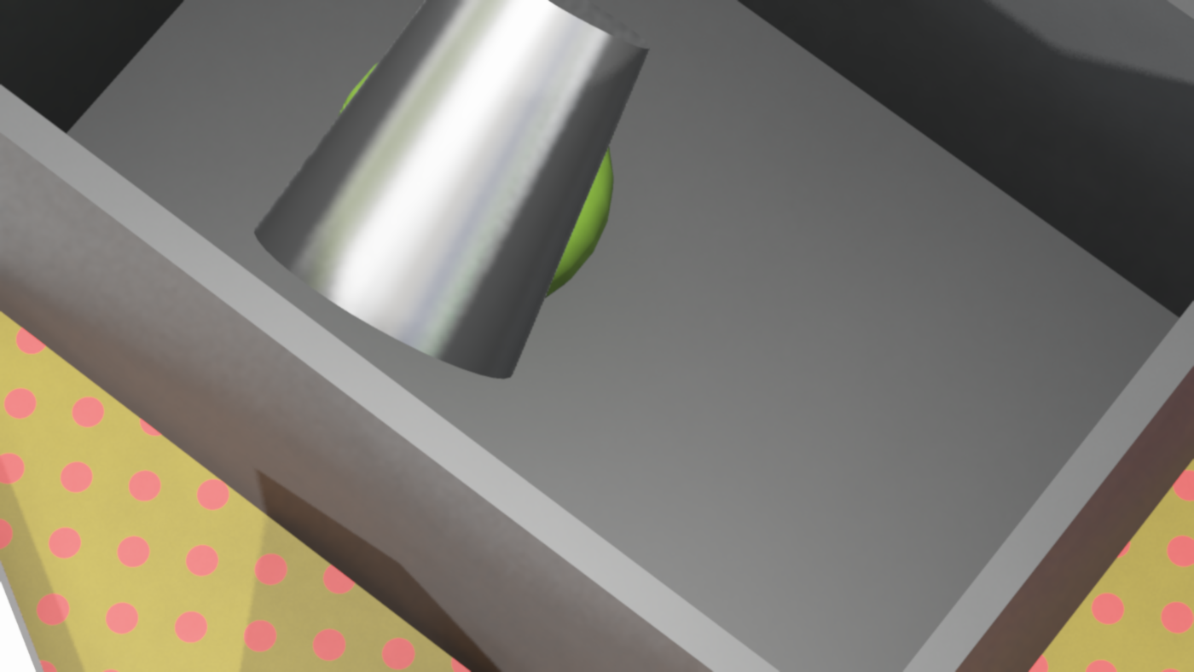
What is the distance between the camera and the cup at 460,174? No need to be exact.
about 41 inches
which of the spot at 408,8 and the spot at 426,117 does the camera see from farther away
the spot at 408,8
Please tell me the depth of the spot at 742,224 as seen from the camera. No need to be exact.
about 46 inches
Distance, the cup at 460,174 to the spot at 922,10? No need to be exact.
about 6 inches
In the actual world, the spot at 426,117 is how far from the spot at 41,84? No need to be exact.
about 6 inches
